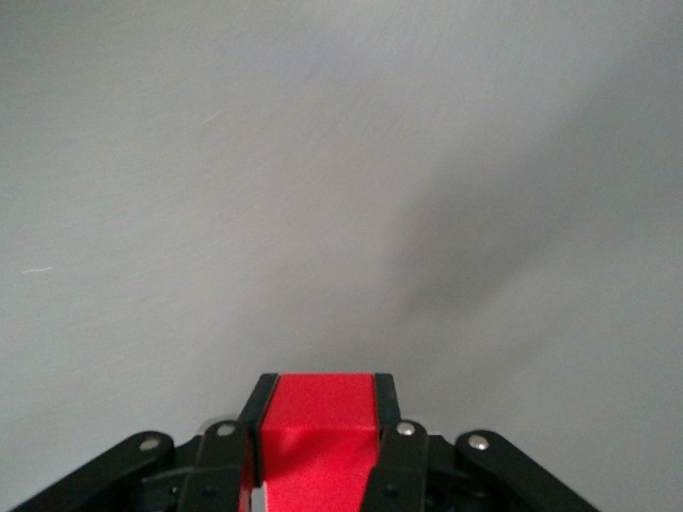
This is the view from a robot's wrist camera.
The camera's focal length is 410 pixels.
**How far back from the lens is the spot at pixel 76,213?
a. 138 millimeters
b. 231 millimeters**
b

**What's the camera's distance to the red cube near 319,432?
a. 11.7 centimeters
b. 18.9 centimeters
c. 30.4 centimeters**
a

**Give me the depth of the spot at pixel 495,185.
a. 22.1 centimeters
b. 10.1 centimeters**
a

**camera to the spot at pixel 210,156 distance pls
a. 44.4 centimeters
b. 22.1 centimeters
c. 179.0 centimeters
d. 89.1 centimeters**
b

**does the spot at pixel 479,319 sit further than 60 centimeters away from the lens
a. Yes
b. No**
b

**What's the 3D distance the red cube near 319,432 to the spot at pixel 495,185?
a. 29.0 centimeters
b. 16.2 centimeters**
b

